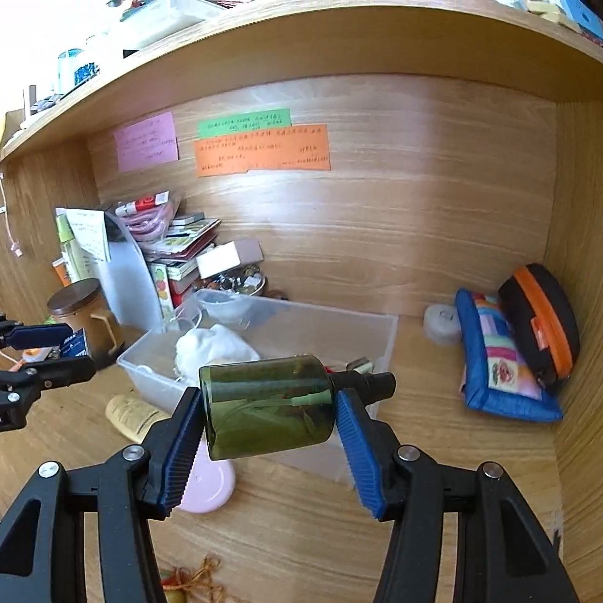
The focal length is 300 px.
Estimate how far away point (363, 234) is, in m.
0.383
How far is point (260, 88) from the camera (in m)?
0.308
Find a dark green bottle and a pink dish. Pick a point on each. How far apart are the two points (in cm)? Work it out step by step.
Dark green bottle: pixel (269, 407), depth ≈ 10.4 cm
Pink dish: pixel (210, 480), depth ≈ 20.4 cm
Offset in the image plane ≈ 10.1 cm
Depth offset = 20.4 - 10.4 = 10.0 cm
Distance = √(offset in the image plane² + depth offset²) = √(10.1² + 10.0²) = 14.2 cm
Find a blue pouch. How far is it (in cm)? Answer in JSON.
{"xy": [501, 359], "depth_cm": 23.3}
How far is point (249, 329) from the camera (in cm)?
40.3
